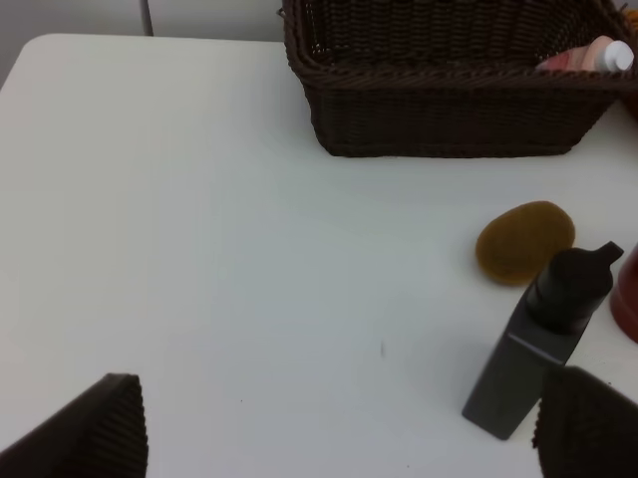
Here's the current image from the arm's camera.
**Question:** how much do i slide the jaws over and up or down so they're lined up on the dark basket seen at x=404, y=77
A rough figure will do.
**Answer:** Right by 0.07 m / up by 0.00 m.

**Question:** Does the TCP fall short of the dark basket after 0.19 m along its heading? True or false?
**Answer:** True.

